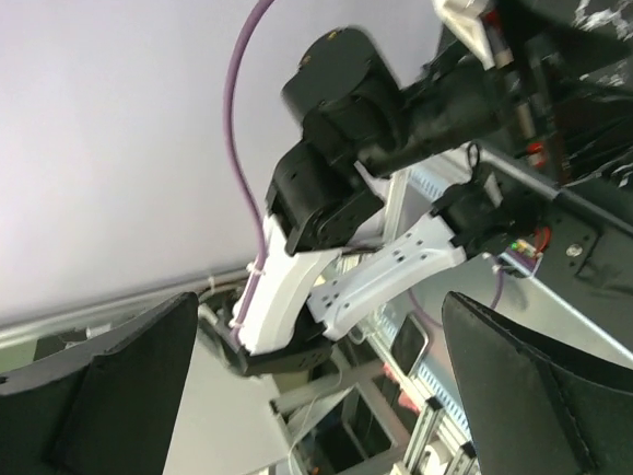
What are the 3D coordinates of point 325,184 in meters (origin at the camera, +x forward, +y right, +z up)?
(0.336, 0.007, 0.041)

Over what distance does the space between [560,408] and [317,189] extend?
273 millimetres

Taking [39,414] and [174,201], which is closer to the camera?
[39,414]

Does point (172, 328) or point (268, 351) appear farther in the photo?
point (268, 351)

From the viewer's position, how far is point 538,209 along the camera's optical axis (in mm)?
551

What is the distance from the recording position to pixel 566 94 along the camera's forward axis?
0.242m

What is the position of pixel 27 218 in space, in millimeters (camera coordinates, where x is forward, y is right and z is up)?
(593, -398, 26)

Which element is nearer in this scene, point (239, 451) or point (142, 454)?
point (142, 454)

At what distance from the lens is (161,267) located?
2.405 ft

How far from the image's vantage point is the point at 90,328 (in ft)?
2.347

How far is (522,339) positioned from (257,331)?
1.236 feet

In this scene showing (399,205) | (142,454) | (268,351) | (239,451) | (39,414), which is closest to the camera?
(39,414)

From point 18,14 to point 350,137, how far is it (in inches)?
16.39

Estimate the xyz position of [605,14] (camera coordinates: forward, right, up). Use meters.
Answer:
(0.449, 0.307, 0.237)

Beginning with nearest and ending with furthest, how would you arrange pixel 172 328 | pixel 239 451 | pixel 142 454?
pixel 142 454 < pixel 172 328 < pixel 239 451

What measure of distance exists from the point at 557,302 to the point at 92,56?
666 mm

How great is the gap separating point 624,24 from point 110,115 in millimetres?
602

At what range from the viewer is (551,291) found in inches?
22.42

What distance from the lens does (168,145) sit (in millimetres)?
619

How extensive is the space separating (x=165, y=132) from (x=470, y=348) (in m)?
0.578

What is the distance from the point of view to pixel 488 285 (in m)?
0.674

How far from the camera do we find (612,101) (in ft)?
0.817

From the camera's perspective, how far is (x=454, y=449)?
32.11 inches
